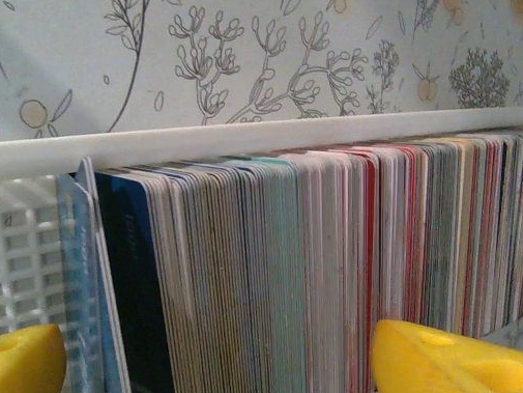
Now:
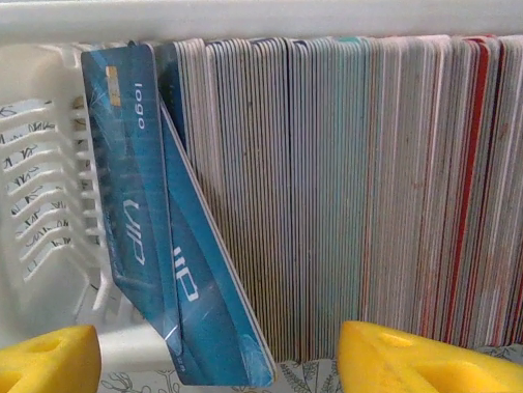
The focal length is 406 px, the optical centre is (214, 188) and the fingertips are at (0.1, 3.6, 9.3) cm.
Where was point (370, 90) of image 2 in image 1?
[302, 203]
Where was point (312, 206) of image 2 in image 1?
[266, 306]
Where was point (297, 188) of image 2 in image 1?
[254, 293]
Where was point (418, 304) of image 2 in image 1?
[347, 363]
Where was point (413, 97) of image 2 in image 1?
[331, 205]
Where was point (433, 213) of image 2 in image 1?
[350, 288]
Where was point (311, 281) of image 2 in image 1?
[269, 369]
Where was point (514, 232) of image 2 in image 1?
[399, 290]
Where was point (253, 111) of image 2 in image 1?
[215, 235]
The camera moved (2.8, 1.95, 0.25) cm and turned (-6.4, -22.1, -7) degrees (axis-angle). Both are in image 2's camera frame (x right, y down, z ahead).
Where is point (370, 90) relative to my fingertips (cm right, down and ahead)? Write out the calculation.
Same point in image 1: (302, 203)
Lens distortion: small
Without the rotation = (302, 203) rotated by (6.4, 22.1, 7) degrees = (491, 179)
Parallax in x = 491 − 370 = 121 px
Pixels from centre = 491 − 214 = 277 px
Depth = (focal length × move right − pixels from centre × move ahead) ÷ parallax = (406 × 2.8 − 277 × 0.25) ÷ 121 = (1136.8 − 69.25) ÷ 121 = 1067.55 ÷ 121 = 8.8 cm
Right of the camera = (x − centre x) × depth ÷ focal length = (370 − 214) × 8.8 ÷ 406 = 3.4 cm
Down from the camera = (y − centre y) × depth ÷ focal length = (90 − 188) × 8.8 ÷ 406 = -2.1 cm
Offset = (right, down, depth) − fingertips = (3.4, -2.1, 8.8) − (0.1, 3.6, 9.3) = (3.3, -5.7, -0.5) cm
Between the fingers? no
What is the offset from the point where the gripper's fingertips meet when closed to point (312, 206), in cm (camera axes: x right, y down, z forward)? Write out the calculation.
Same point in image 1: (266, 306)
Lens distortion: small
Without the rotation = (266, 306) rotated by (6.4, 22.1, 7) degrees = (424, 286)
Parallax in x = 424 − 312 = 112 px
Pixels from centre = 424 − 214 = 210 px
Depth = (focal length × move right − pixels from centre × move ahead) ÷ parallax = (406 × 2.8 − 210 × 0.25) ÷ 112 = (1136.8 − 52.5) ÷ 112 = 1084.3 ÷ 112 = 9.7 cm
Right of the camera = (x − centre x) × depth ÷ focal length = (312 − 214) × 9.7 ÷ 406 = 2.3 cm
Down from the camera = (y − centre y) × depth ÷ focal length = (206 − 188) × 9.7 ÷ 406 = 0.4 cm
Offset = (right, down, depth) − fingertips = (2.3, 0.4, 9.7) − (0.1, 3.6, 9.3) = (2.2, -3.2, 0.4) cm
Between the fingers? no
